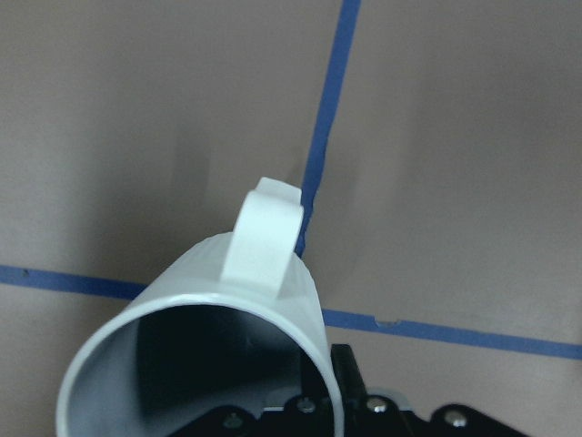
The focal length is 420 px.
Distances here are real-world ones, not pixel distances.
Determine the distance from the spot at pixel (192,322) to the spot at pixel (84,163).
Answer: Around 10.0 cm.
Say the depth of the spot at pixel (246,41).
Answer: Around 22.0 cm.
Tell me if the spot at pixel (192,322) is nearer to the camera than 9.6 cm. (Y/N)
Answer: N.
